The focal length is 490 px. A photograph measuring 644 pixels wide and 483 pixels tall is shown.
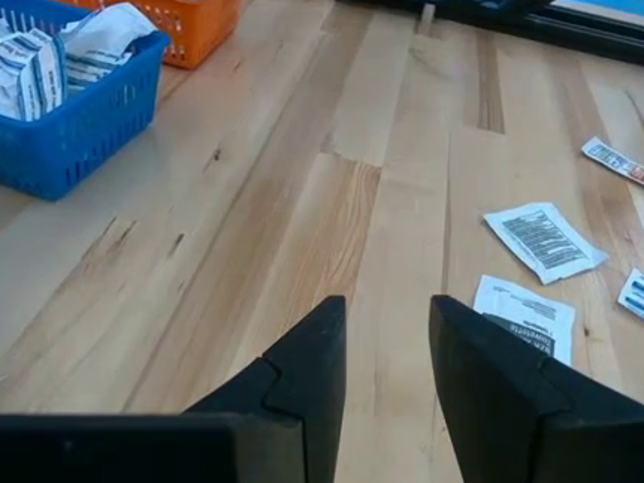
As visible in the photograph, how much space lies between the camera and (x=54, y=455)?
0.04m

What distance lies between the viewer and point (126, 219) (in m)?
0.27

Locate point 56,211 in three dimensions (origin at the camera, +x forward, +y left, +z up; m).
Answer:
(0.266, 0.142, 0.016)

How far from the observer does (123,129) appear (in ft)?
0.97

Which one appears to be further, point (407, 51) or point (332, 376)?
point (407, 51)

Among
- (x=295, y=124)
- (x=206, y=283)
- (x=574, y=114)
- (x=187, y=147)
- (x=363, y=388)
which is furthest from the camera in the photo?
(x=574, y=114)

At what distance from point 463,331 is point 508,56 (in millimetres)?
492

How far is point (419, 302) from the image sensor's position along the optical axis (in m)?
0.25

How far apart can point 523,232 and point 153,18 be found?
0.986ft

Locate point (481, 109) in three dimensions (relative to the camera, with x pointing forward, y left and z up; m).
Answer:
(0.406, -0.137, 0.112)

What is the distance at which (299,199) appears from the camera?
0.973 feet

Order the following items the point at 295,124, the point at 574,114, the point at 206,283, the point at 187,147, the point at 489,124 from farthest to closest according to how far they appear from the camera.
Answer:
the point at 574,114 > the point at 489,124 > the point at 295,124 > the point at 187,147 > the point at 206,283

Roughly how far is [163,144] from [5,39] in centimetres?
10.5

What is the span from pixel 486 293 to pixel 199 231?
0.16 m

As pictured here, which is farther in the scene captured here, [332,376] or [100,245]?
[100,245]

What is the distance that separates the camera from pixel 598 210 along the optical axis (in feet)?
1.07

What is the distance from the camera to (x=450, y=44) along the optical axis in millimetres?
497

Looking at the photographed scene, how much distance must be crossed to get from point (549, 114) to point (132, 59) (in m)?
0.34

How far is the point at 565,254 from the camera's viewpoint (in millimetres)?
288

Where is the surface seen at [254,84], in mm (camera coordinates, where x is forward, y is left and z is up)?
(386, 53, 125)

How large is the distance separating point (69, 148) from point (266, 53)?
0.730 ft

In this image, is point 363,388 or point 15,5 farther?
point 15,5

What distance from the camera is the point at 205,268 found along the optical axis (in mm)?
251
